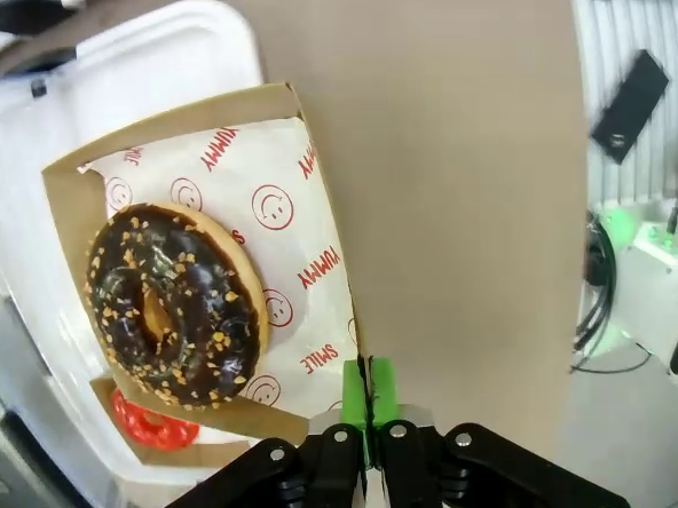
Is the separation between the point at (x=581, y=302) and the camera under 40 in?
yes

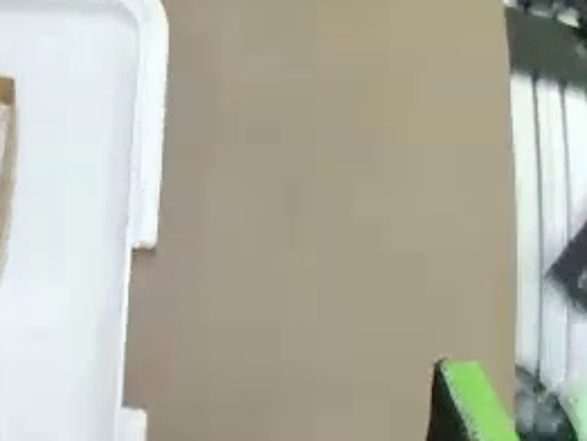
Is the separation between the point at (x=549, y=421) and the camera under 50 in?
yes

